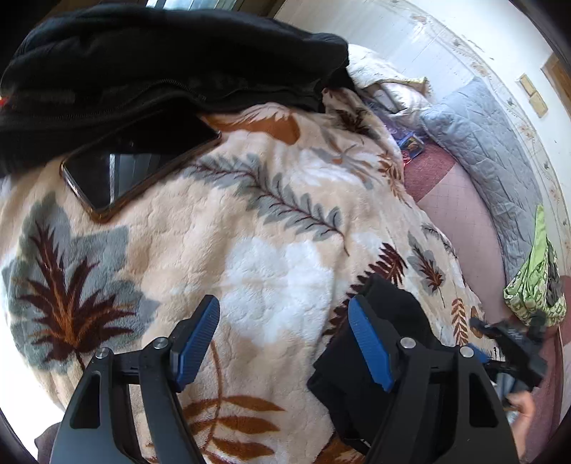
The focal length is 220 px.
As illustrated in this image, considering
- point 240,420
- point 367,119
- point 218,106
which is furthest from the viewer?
point 367,119

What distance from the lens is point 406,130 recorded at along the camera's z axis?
477 mm

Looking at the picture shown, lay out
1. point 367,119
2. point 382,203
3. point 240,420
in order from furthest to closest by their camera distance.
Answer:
1. point 367,119
2. point 382,203
3. point 240,420

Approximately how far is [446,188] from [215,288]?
622 millimetres

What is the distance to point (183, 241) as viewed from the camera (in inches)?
5.49

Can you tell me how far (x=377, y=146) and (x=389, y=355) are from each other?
51.0cm

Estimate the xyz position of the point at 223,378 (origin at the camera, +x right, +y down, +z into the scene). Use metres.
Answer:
(-0.037, 0.083, 0.109)

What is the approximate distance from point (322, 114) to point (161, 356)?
1.497 ft

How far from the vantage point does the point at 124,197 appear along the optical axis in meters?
0.127

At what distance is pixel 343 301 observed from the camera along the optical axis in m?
0.198

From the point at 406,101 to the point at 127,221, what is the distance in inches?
24.95

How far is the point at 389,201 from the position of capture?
373mm

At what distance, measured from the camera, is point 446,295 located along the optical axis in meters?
0.345

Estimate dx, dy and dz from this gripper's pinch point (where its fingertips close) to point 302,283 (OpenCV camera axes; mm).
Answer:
(15, 1, 43)

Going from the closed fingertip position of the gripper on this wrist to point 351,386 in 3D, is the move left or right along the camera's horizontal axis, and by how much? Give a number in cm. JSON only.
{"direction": "right", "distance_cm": 4.8}

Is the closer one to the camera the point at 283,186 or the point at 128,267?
the point at 128,267

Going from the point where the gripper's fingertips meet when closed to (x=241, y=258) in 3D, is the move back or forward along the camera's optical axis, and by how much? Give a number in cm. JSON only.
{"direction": "forward", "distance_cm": 2.9}

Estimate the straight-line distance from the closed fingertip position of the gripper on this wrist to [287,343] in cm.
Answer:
3.9

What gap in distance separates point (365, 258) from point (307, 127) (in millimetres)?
203

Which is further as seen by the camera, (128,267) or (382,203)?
(382,203)

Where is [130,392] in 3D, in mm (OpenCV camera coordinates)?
(-86, 85, 77)

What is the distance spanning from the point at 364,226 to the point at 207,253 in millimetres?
201

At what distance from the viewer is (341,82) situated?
0.472 meters

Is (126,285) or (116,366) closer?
(116,366)

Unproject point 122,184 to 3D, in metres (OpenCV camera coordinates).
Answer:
(-0.123, -0.042, 0.129)

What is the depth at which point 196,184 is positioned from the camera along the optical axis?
0.168 m

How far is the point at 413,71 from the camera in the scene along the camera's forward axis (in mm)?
462
